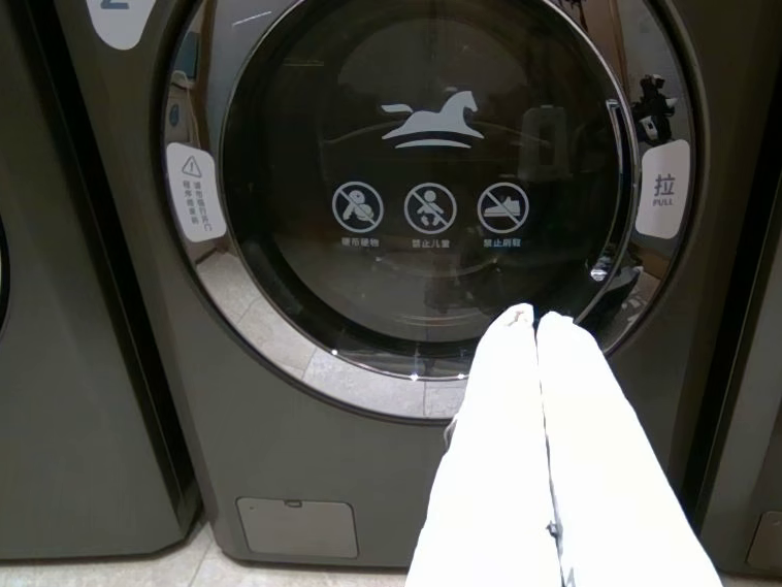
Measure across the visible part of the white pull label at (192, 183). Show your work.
Real size ≈ 9.2 cm
Edge pixels: (185, 146), (204, 240)
Apparent size = √((204 − 185)² + (240 − 146)²) = 96 px
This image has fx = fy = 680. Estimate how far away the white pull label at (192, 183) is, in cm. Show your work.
Depth = focal length × real size ÷ apparent size = 680 × 9.2 ÷ 96 = 65.2 cm
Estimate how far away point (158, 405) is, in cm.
89.7
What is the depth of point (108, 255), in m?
0.763
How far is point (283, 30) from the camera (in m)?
0.597
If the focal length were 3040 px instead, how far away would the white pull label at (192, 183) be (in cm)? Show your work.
Depth = focal length × real size ÷ apparent size = 3040 × 9.2 ÷ 96 = 291.3 cm
